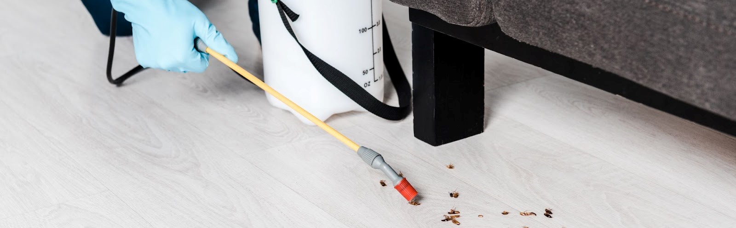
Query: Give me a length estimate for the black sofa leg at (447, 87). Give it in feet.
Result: 0.5 ft
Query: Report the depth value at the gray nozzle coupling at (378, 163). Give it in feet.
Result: 4.8 ft
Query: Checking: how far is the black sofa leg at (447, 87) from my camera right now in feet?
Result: 5.1 ft
